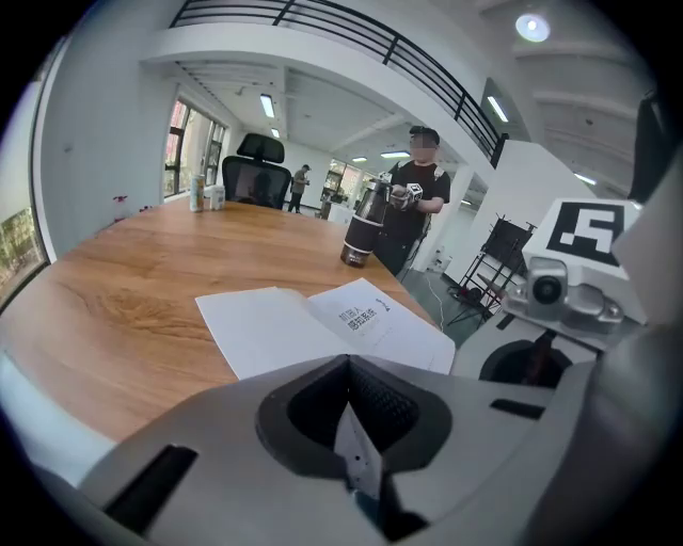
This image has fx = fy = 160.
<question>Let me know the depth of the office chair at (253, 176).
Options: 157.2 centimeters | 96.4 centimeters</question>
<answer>96.4 centimeters</answer>
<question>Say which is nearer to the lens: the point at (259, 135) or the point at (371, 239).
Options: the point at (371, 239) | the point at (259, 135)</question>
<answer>the point at (371, 239)</answer>
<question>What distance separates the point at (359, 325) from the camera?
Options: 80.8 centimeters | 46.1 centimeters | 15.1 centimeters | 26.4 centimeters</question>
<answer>26.4 centimeters</answer>
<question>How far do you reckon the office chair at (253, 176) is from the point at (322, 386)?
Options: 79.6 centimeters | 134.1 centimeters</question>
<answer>134.1 centimeters</answer>
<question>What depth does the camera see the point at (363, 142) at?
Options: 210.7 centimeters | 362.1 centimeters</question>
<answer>362.1 centimeters</answer>
